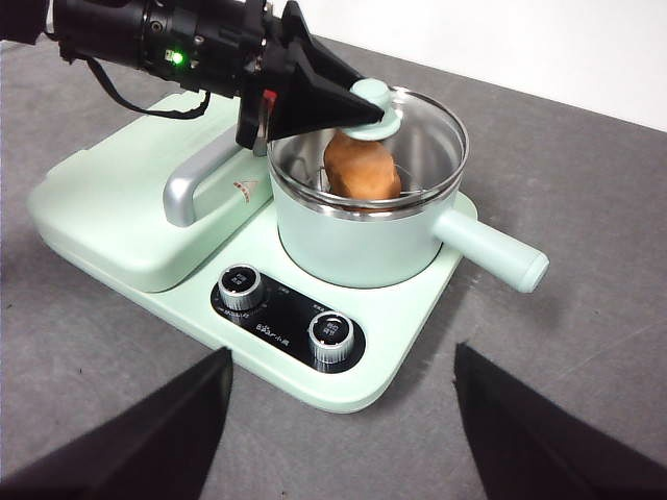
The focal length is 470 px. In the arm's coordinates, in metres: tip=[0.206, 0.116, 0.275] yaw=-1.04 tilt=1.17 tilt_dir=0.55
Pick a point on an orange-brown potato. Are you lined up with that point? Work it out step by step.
Orange-brown potato: pixel (360, 167)
Where the gripper would land if lowered straight down: below the image
Error right in the image ≈ 0.008 m
Error up in the image ≈ 0.233 m
Image right, in the arm's axes = (cos(yaw), sin(yaw)) = (cos(-1.04), sin(-1.04)) = (0.506, -0.862)
Image up, in the arm's axes = (-sin(yaw), cos(yaw)) = (0.862, 0.506)
Move = error right × image right + error up × image up = 0.008 × (0.506, -0.862) + 0.233 × (0.862, 0.506) = (0.205, 0.111) m
Target = tip + move = (0.206, 0.116) + (0.205, 0.111) = (0.411, 0.227) m
Distance to move = √(0.205² + 0.111²) = 0.233 m
Lined up (within 0.02 m)? 0.233 ≥ 0.02, so no
